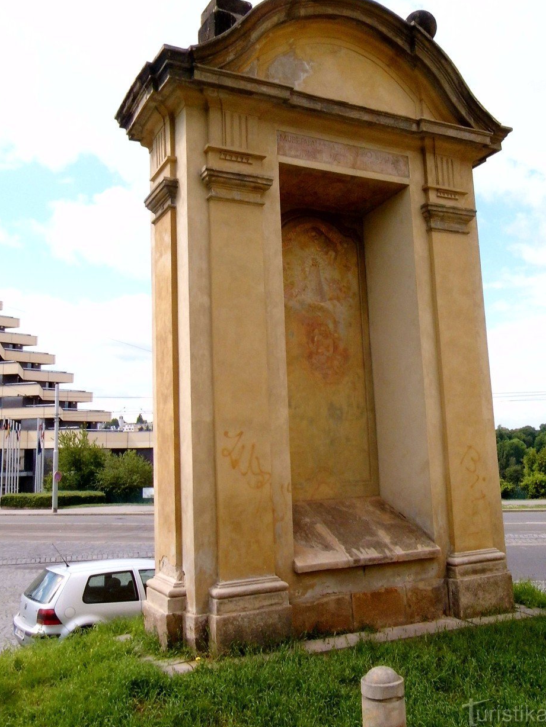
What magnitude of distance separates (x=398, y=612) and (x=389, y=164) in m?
4.91

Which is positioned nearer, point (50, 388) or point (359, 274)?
point (359, 274)

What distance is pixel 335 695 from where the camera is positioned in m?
4.82

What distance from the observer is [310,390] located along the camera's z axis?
788cm

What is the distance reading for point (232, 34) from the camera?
6455 mm

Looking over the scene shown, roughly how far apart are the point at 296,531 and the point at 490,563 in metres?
2.19

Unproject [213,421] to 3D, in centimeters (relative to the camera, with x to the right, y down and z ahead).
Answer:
(-54, 53, 615)

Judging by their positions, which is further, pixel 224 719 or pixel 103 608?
pixel 103 608

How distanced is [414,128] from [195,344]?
382 cm

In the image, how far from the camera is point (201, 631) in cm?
583

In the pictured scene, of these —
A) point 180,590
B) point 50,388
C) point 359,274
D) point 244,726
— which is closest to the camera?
point 244,726

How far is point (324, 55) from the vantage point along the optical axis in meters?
7.46

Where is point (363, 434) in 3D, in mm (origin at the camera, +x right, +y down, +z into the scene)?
(1098, 866, 8189)

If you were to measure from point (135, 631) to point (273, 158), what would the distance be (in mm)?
4899

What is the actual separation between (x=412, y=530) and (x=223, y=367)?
2.94m

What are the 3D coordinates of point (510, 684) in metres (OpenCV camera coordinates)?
(1.77, 2.39, 5.03)

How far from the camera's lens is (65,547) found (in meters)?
19.6

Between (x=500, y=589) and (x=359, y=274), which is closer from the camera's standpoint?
(x=500, y=589)

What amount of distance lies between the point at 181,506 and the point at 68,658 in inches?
61.5

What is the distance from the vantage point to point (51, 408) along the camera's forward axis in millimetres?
56493

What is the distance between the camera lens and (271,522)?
6.25 m

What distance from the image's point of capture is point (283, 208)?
8.15m

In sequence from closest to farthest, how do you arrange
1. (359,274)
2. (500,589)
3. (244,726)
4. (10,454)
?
(244,726) < (500,589) < (359,274) < (10,454)
